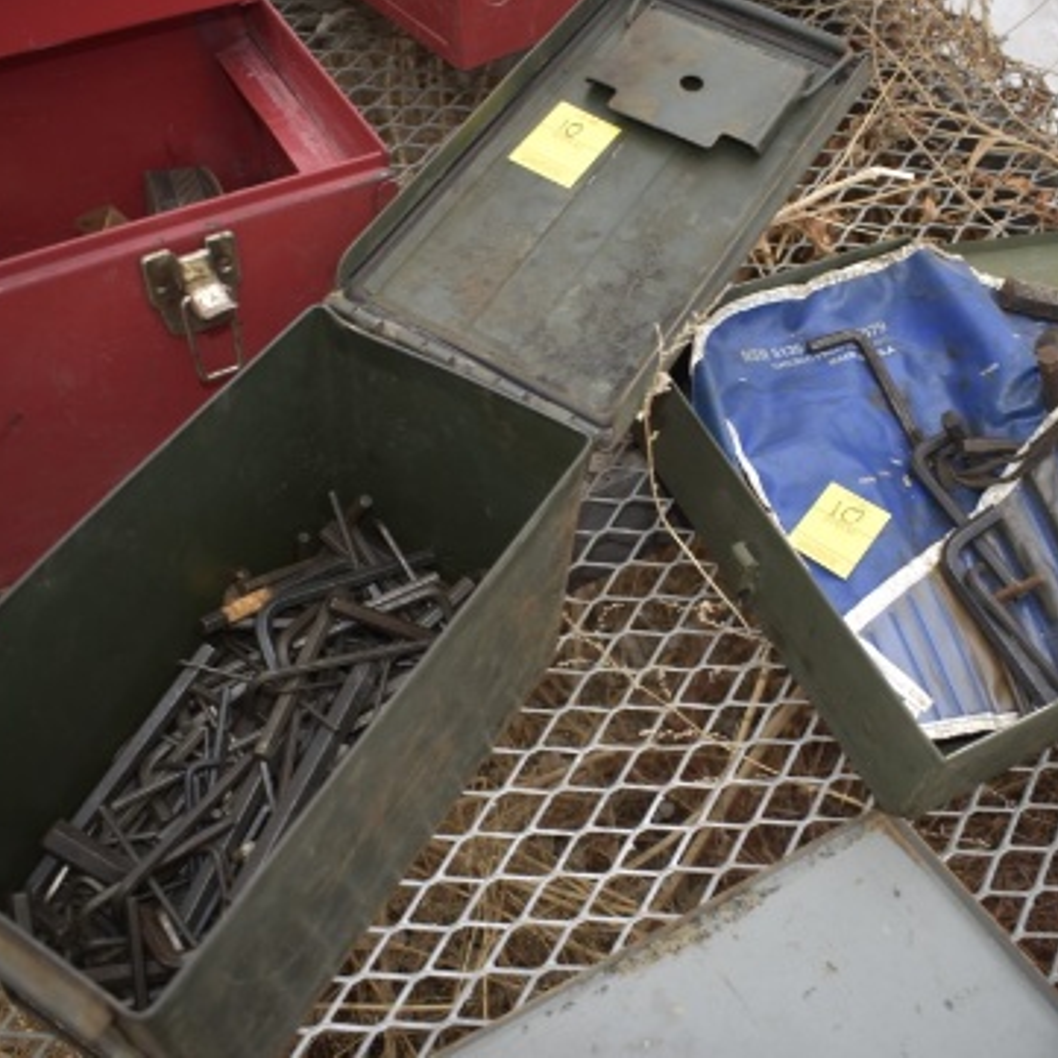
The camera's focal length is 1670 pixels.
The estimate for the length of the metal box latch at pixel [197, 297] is 7.0 centimeters.
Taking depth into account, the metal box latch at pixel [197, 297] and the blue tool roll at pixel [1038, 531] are 46.8 centimeters apart.
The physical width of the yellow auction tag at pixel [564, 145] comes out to 4.2 centimeters.
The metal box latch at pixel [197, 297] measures 4.6 centimeters across.
